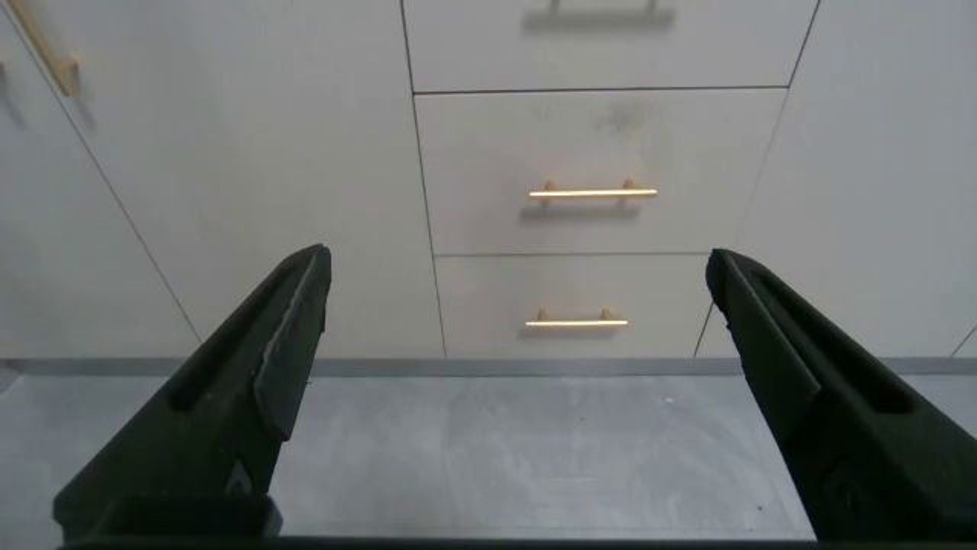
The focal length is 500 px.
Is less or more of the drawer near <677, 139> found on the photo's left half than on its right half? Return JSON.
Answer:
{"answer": "less"}
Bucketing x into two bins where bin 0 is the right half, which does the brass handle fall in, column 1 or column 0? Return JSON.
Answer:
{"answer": "column 1"}
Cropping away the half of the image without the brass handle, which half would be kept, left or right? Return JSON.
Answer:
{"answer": "left"}
